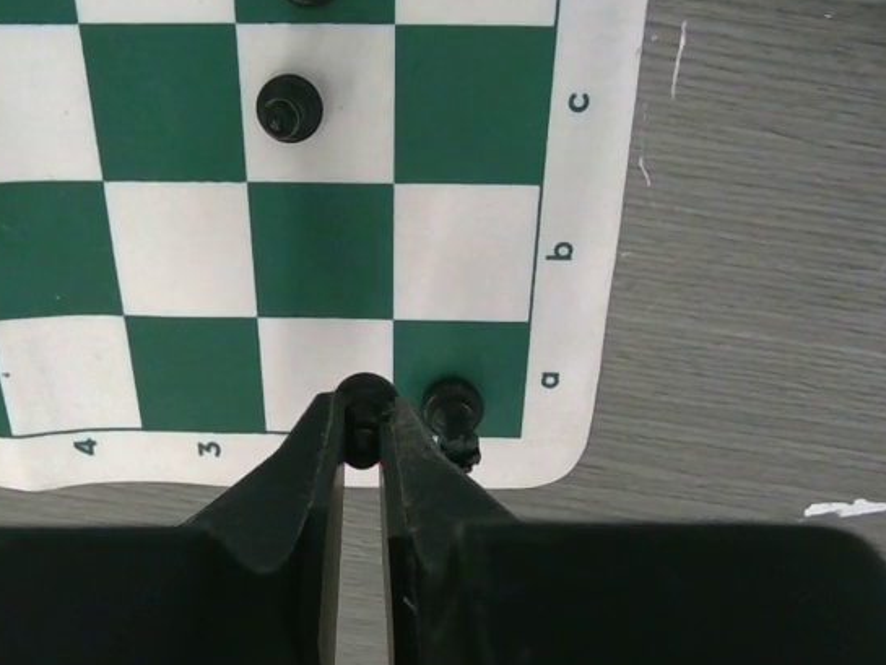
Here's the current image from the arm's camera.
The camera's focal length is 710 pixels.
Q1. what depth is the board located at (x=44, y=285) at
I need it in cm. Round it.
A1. 19 cm

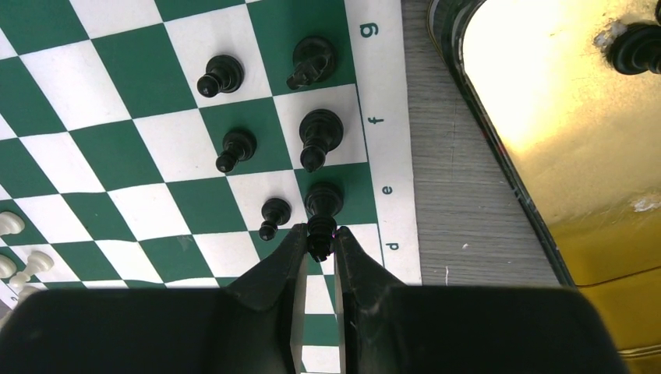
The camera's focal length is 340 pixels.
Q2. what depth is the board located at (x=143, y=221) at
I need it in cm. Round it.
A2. 20 cm

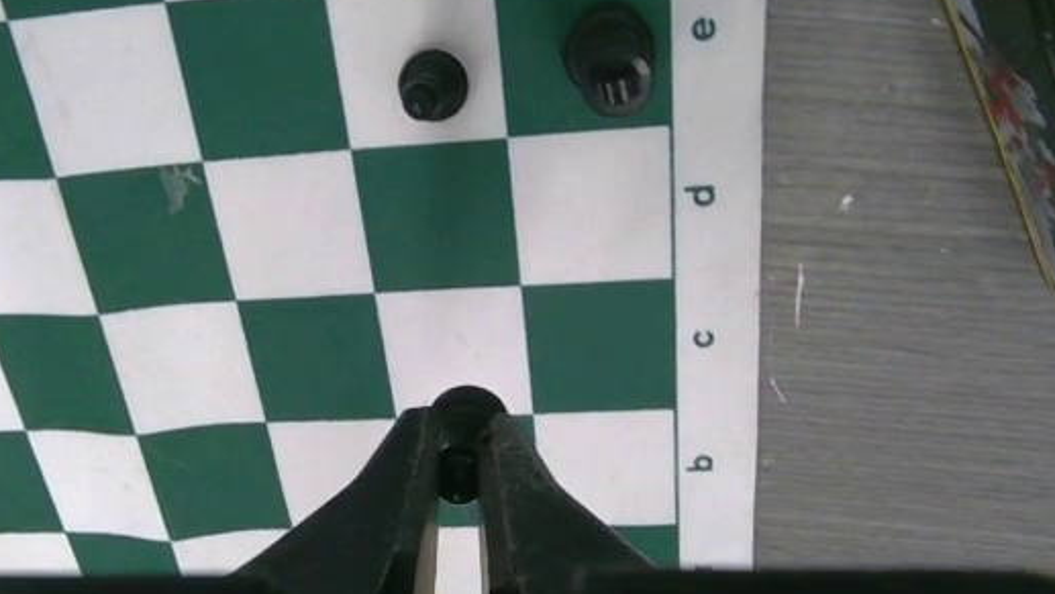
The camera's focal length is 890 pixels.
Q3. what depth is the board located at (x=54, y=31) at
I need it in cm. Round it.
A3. 20 cm

